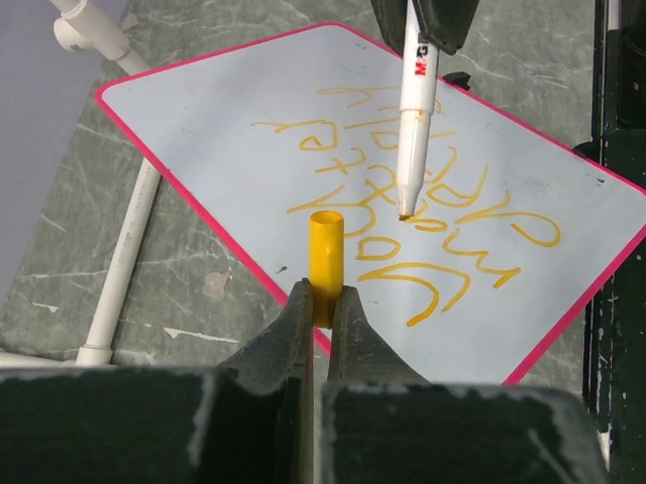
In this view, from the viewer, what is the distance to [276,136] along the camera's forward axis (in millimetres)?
371

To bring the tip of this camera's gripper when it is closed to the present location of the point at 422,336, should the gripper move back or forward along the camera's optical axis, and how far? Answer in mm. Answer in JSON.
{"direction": "forward", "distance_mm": 99}

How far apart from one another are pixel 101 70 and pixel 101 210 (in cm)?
26.4

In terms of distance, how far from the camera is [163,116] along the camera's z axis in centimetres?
38.4

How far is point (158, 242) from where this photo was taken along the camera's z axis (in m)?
0.556

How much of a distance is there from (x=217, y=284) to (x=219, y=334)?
0.187 feet

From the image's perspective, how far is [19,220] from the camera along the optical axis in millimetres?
631

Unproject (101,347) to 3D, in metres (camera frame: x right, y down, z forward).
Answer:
(-0.251, 0.120, 0.508)

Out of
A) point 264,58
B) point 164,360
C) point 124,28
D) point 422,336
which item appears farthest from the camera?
point 124,28

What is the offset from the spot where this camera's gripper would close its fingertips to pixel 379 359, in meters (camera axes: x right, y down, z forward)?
(0.008, 0.005, -0.065)

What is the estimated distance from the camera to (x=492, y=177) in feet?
1.143

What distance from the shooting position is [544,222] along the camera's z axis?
0.316 m

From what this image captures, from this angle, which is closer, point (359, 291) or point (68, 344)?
point (359, 291)

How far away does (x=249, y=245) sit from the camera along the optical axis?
0.290m

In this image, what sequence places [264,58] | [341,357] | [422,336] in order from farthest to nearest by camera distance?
1. [264,58]
2. [422,336]
3. [341,357]

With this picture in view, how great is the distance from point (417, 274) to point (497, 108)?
0.776 feet

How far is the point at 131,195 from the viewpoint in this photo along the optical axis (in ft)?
1.969

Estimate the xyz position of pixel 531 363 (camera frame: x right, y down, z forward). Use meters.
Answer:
(0.118, 0.069, 0.238)

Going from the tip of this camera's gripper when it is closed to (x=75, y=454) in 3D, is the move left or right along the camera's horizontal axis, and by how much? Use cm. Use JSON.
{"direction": "left", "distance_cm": 2.1}

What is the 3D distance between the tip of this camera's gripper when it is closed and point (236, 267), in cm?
36.9

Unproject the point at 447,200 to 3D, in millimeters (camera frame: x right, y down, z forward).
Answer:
(95, -32, 327)

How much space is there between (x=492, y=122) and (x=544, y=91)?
9.3 centimetres

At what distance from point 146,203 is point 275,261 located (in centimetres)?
34.7

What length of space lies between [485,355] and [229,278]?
327mm

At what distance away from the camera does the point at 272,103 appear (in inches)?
15.96

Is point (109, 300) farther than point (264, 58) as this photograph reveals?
Yes

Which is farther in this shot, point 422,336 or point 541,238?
point 541,238
